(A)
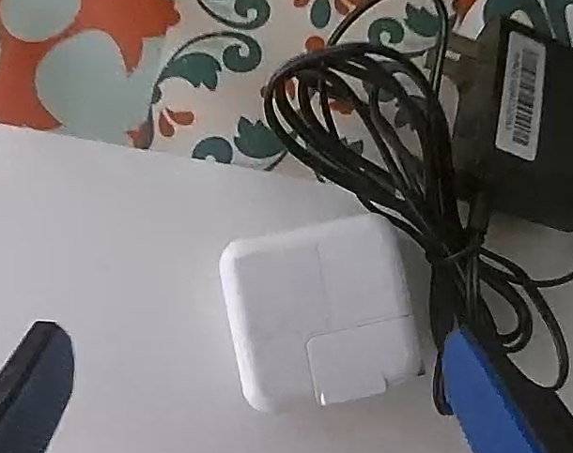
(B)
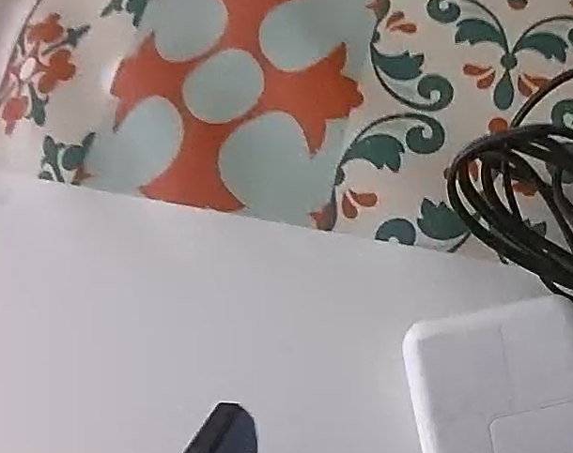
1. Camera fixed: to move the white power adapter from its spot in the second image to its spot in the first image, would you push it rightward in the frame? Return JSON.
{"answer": "no"}
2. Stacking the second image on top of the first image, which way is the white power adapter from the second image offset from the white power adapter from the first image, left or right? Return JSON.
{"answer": "right"}
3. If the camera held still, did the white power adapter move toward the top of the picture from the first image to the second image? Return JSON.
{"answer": "no"}
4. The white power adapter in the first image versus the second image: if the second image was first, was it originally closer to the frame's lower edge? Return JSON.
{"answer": "yes"}
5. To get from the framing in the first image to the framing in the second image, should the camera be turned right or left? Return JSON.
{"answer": "left"}
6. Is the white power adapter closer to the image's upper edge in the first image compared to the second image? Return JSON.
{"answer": "yes"}
